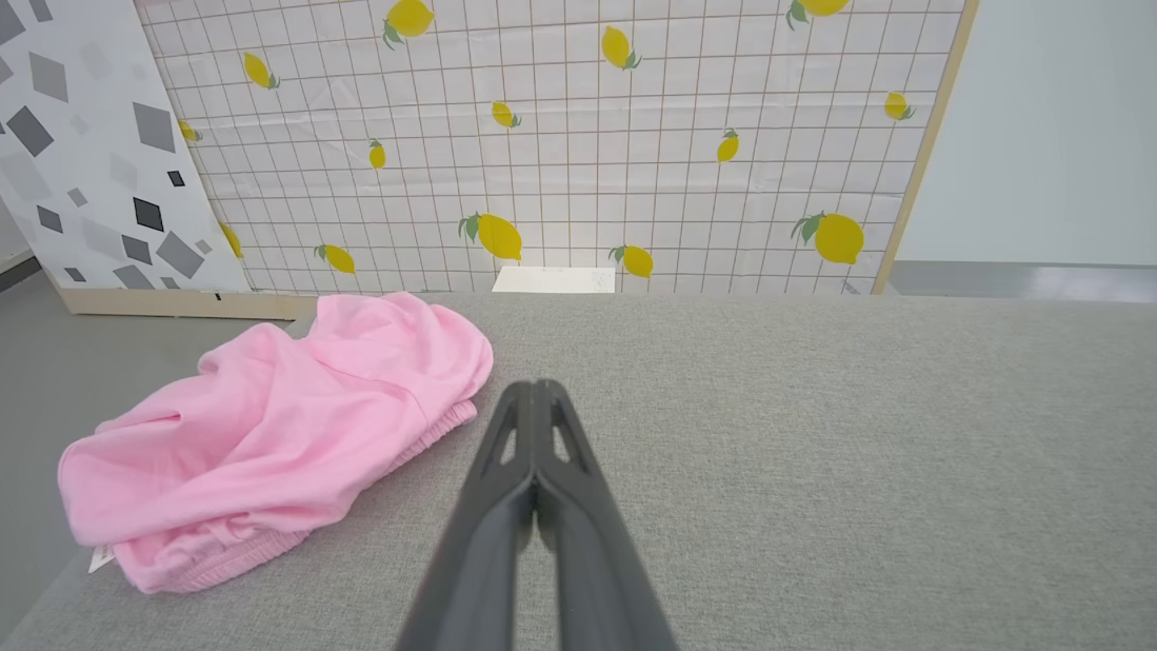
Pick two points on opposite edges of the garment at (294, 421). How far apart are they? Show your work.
Actual size ≈ 24.0 cm
Edge pixels: (112, 545), (455, 313)
Apparent size = √((455 − 112)² + (545 − 313)²) = 414 px
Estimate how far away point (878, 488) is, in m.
0.253
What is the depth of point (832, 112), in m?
0.737
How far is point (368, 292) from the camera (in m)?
1.062
